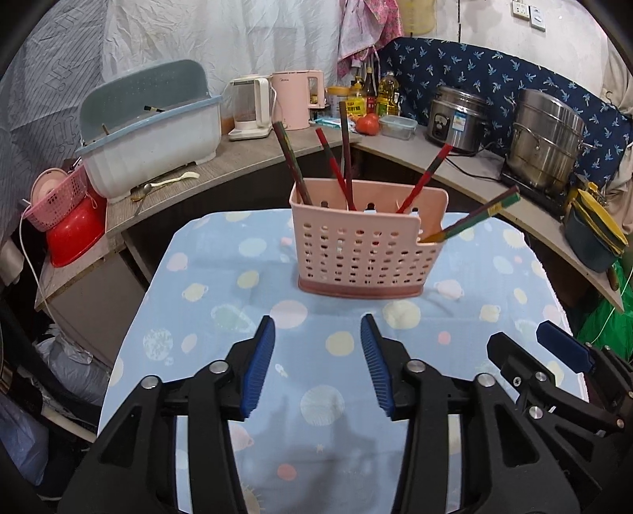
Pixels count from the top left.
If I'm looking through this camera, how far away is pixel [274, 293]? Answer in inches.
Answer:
~13 inches.
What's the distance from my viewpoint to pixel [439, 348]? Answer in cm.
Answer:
~27 centimetres.
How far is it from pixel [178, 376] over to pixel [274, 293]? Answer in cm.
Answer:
~18 centimetres.
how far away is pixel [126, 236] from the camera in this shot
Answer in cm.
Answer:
~45 centimetres.
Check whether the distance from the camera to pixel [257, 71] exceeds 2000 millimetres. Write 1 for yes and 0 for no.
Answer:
0
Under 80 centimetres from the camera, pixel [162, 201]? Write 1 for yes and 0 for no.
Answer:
1
